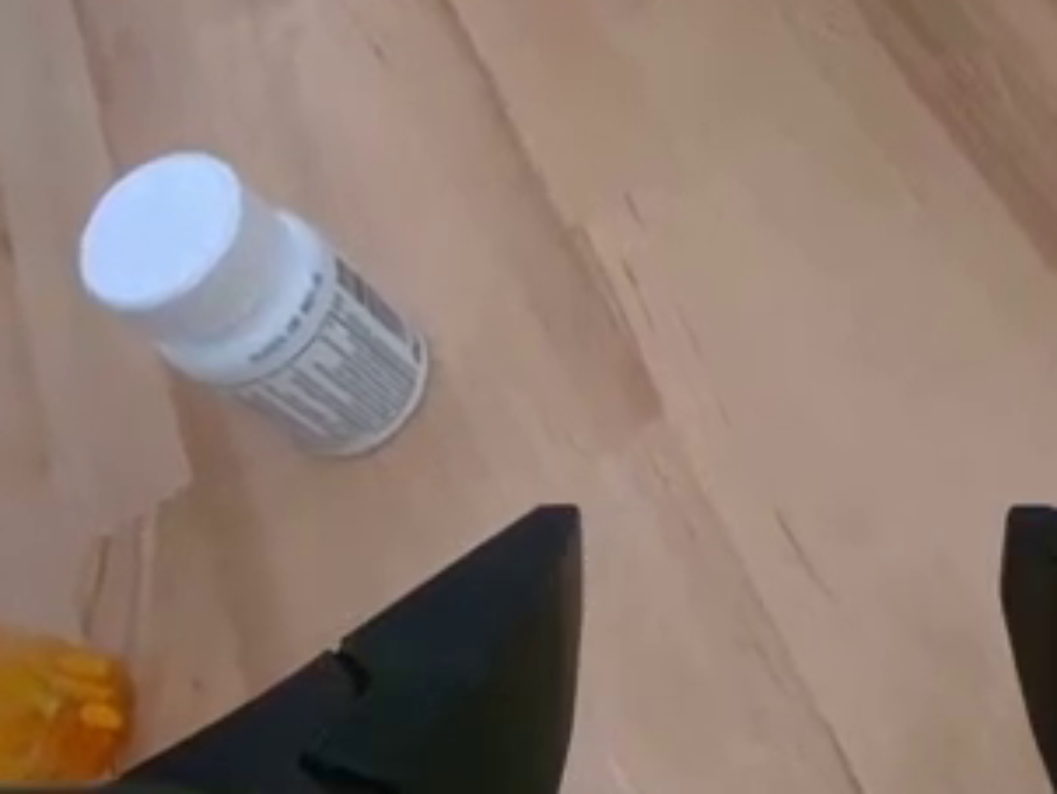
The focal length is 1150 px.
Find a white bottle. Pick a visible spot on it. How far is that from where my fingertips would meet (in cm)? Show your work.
Where the fingertips would meet: at (809, 545), depth ≈ 10.9 cm
White bottle: at (204, 264), depth ≈ 26.1 cm
Forward = object depth - fingertip depth = 26.1 - 10.9 = 15.2 cm
Right of the fingertips ≈ -12.4 cm
Down from the fingertips ≈ -3.8 cm
Straight-line distance = sqrt(forward^2 + right^2 + down^2) = sqrt(15.2^2 + (-12.4)^2 + (-3.8)^2) = 20.0 cm
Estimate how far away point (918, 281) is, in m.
0.318
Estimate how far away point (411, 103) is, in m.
0.394
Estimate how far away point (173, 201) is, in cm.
27.1
